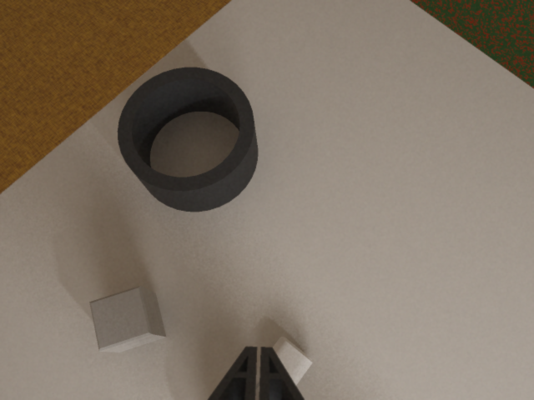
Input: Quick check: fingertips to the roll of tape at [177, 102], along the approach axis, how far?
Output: 268 mm
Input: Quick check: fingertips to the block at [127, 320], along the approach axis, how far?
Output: 162 mm
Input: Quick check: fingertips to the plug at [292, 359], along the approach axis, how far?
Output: 168 mm
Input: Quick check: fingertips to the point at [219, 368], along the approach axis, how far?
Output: 179 mm
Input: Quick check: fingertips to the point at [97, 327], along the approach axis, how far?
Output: 160 mm
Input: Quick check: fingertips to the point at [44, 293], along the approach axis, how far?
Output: 211 mm
